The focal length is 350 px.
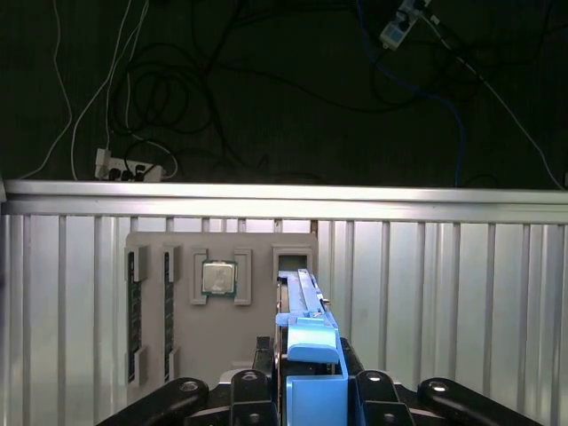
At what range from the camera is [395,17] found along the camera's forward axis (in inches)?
47.18

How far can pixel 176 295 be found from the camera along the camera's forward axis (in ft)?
1.232

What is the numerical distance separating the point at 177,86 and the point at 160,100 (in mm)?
76

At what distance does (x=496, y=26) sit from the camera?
120.9 centimetres

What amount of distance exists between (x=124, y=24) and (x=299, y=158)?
0.764 meters

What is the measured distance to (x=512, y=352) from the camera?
1.283 ft

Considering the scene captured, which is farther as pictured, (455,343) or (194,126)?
(194,126)

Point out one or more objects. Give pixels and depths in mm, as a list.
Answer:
- ribbed desk (444, 294): 389 mm
- disk (311, 341): 128 mm
- processor chip (217, 278): 365 mm
- grey tray (223, 333): 378 mm

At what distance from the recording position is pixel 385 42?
1.204 metres

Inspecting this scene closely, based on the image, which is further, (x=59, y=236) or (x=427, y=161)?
(x=427, y=161)

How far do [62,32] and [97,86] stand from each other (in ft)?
0.731

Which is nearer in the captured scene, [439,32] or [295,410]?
[295,410]

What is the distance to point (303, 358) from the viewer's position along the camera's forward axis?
12.4 centimetres

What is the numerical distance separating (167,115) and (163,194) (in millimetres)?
930

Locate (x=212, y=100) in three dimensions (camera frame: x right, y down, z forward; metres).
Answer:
(-0.247, -0.404, 1.209)

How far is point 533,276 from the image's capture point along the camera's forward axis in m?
0.390

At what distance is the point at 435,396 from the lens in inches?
4.04

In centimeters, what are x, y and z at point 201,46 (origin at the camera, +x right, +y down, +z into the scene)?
(-28.4, -59.1, 120.3)
